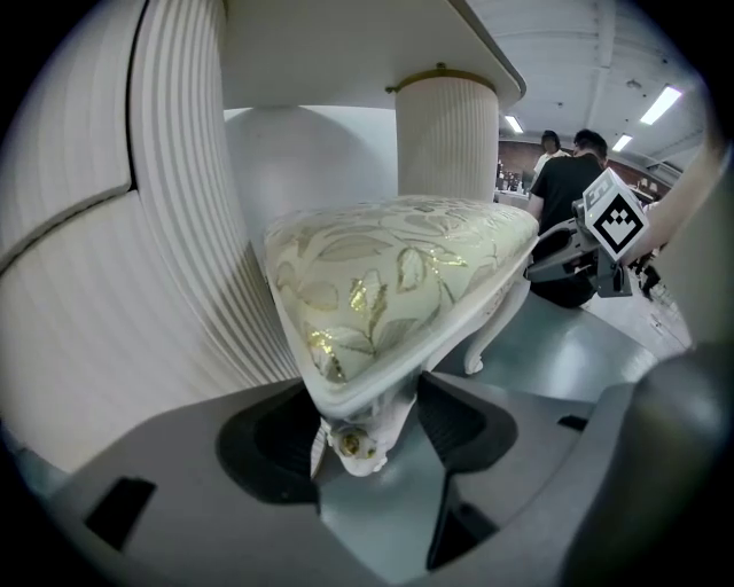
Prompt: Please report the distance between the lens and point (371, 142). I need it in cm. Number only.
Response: 57.0

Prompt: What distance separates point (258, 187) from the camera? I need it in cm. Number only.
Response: 43.6

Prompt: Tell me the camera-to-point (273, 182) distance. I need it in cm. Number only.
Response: 46.0

